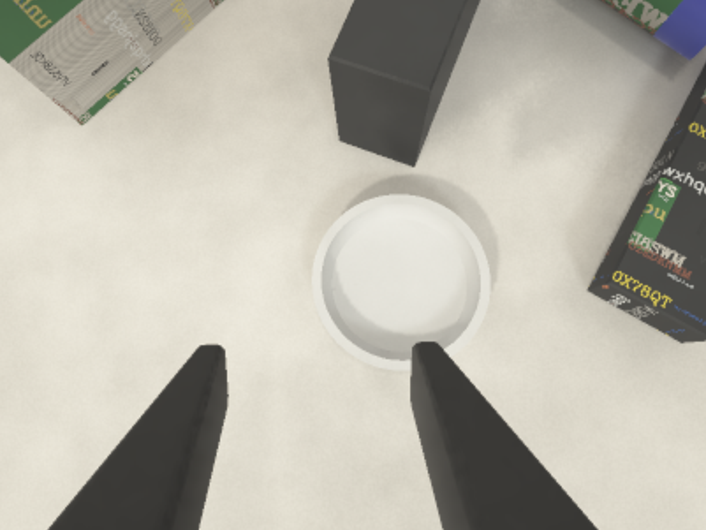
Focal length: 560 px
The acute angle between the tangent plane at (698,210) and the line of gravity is 90°.
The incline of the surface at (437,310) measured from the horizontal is 0°.
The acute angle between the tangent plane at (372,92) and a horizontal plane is 90°.
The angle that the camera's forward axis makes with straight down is 10°.
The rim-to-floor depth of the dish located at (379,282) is 0.009 m.
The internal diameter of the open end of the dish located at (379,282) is 0.052 m.
